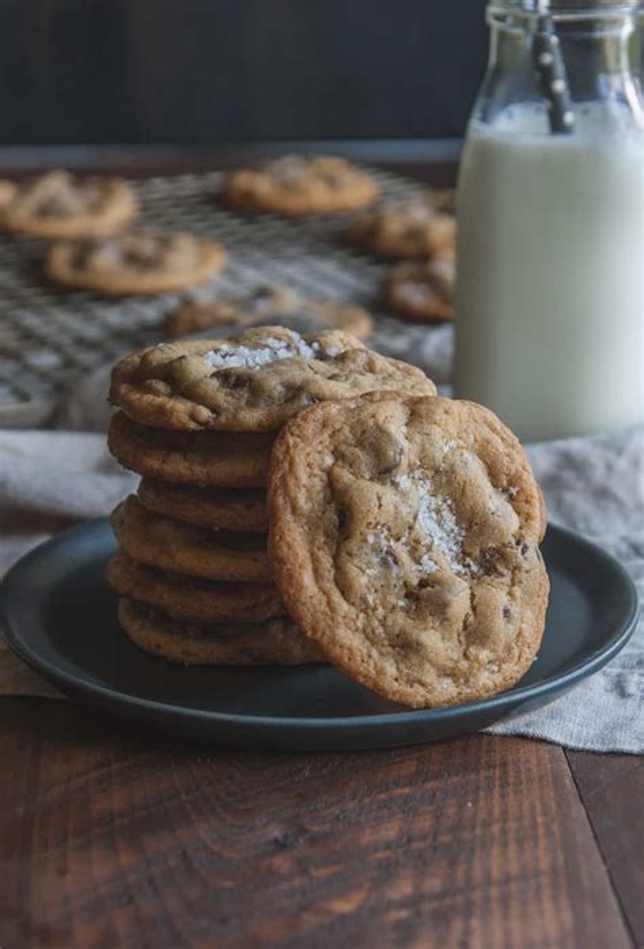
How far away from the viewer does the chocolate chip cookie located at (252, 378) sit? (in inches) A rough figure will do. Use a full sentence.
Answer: The camera is separated from the chocolate chip cookie located at (252, 378) by 25 inches.
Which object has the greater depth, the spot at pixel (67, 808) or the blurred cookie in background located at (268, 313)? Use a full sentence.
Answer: Out of the spot at pixel (67, 808) and the blurred cookie in background located at (268, 313), the one further from the camera is the blurred cookie in background located at (268, 313).
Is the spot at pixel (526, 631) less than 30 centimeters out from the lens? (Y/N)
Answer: N
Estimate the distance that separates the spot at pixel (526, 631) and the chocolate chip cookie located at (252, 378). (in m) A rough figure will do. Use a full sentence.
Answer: distance from the spot at pixel (526, 631) to the chocolate chip cookie located at (252, 378) is roughly 0.10 meters
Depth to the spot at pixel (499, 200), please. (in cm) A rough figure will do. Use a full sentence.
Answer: Along the camera's viewing axis, the spot at pixel (499, 200) is 81 centimeters out.
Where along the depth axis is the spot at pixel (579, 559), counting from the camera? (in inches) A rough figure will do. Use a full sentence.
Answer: The range from the camera to the spot at pixel (579, 559) is 27 inches.
